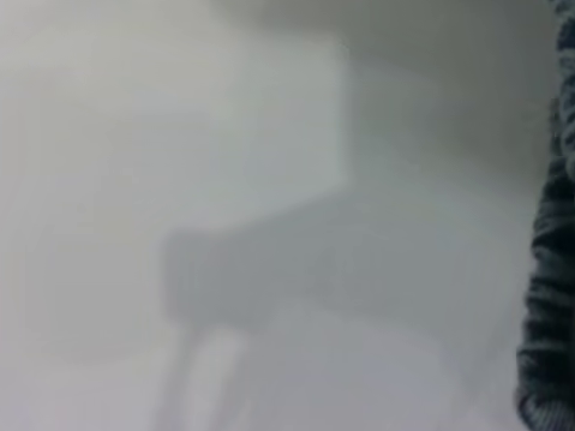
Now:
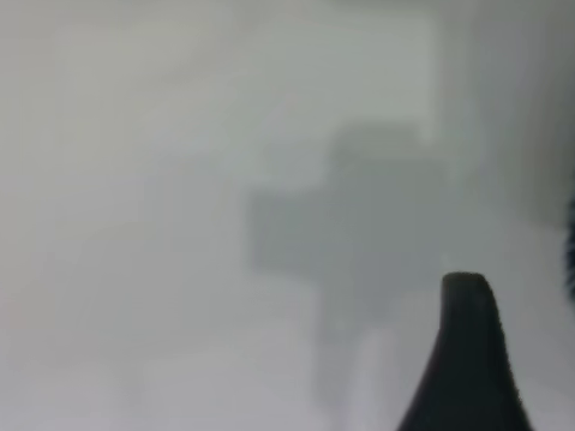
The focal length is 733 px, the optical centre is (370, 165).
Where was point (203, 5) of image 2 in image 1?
out of view
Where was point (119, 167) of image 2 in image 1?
out of view
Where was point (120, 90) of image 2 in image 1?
out of view
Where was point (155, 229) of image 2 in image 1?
out of view
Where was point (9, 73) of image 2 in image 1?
out of view
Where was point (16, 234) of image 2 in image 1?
out of view
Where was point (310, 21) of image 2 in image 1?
out of view
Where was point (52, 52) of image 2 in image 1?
out of view
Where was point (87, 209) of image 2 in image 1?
out of view
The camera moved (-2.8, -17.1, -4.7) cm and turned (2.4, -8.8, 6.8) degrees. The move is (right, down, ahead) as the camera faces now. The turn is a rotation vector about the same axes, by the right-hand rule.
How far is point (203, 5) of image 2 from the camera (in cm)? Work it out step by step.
Same point in image 1: out of view, so can't triangulate
Depth ≈ 20.7 cm
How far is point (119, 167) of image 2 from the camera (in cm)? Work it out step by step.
Same point in image 1: out of view, so can't triangulate
Depth ≈ 21.3 cm
